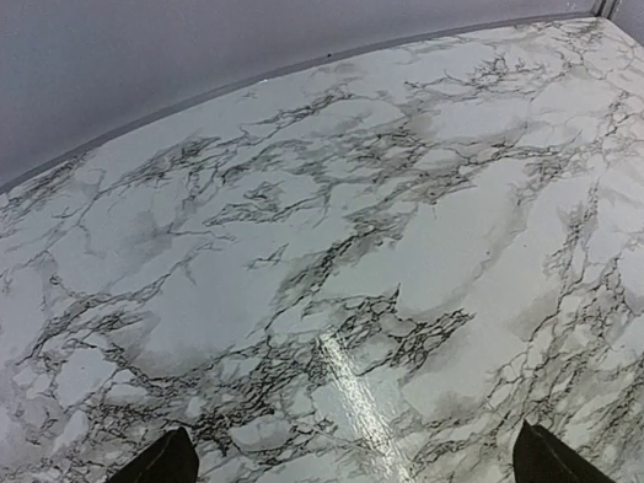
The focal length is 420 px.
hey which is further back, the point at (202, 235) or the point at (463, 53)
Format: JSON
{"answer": "point at (463, 53)"}
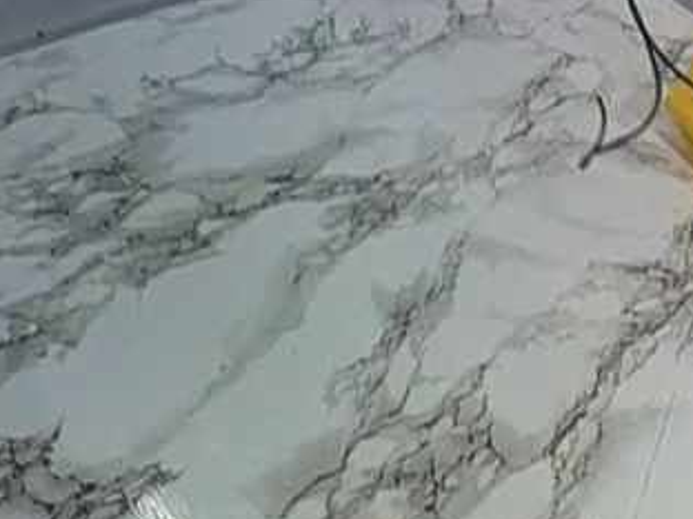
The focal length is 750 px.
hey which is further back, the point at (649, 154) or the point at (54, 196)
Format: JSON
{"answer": "point at (649, 154)"}
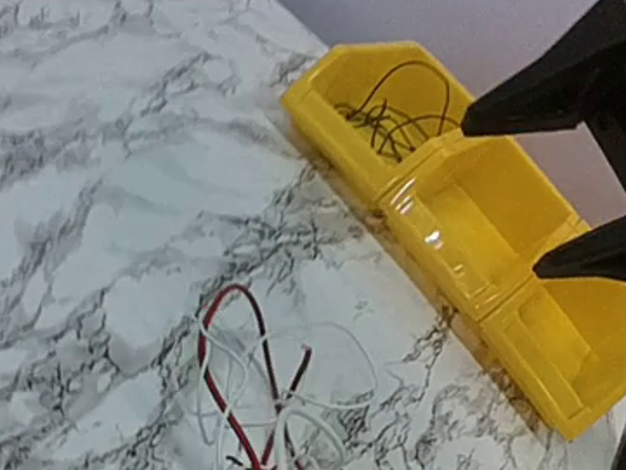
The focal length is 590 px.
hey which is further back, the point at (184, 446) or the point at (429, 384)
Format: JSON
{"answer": "point at (429, 384)"}
